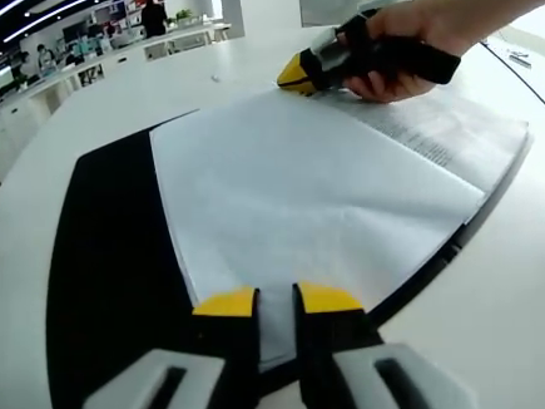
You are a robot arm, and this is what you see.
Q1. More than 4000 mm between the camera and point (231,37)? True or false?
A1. False

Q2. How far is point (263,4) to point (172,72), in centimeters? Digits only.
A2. 243

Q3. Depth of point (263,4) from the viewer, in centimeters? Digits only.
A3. 222

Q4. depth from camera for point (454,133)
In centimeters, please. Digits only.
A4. 20

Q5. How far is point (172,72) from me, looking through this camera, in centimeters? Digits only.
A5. 57

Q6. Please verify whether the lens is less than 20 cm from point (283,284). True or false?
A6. True

